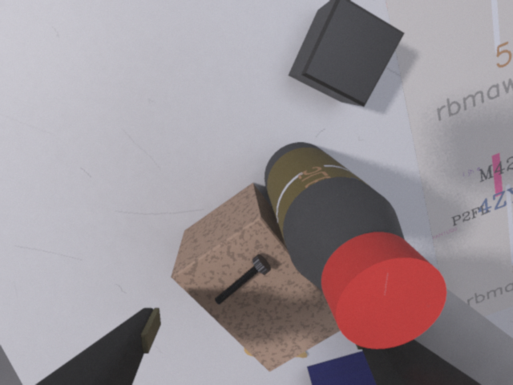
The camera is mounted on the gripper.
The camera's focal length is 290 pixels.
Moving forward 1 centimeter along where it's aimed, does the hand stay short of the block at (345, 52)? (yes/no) Yes.
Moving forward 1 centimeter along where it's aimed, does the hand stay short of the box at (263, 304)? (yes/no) Yes.
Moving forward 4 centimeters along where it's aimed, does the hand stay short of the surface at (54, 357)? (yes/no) Yes.
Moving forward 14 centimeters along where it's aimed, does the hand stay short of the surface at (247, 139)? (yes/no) No.
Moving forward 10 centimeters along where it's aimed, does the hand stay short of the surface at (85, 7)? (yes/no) No.
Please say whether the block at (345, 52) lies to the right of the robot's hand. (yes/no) Yes.
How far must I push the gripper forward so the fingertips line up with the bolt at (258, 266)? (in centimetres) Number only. 1.3
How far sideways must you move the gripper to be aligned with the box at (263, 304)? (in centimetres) 0.5 right
